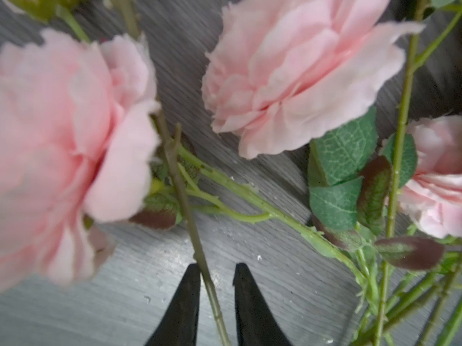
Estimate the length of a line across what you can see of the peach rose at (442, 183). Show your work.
Real span ≈ 6.9 cm
Opposite edges: (442, 116), (442, 237)
Span in pixels = 237 - 116 = 121 px
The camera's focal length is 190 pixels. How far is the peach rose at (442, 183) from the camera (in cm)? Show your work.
Depth = focal length × real span / span in pixels = 190 × 6.9 / 121 = 10.8 cm
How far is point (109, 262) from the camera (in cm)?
10.4
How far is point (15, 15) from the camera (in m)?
0.075
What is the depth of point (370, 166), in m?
0.090
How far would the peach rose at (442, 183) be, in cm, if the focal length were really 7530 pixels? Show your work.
Depth = focal length × real span / span in pixels = 7530 × 6.9 / 121 = 429.4 cm
